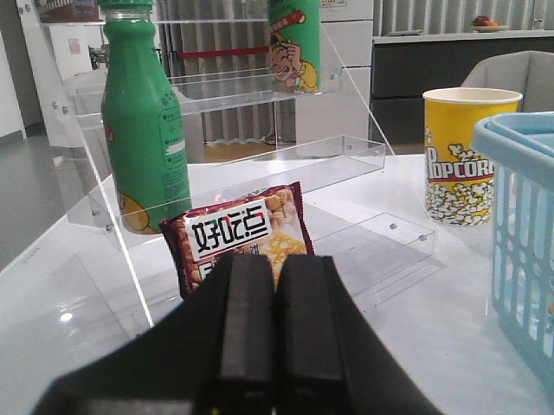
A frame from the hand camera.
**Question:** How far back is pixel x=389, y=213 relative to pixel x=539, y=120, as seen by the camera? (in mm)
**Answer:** 268

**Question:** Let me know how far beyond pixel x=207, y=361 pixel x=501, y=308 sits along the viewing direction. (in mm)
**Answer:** 320

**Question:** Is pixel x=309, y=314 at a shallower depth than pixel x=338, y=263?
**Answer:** yep

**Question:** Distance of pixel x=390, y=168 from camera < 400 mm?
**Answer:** nope

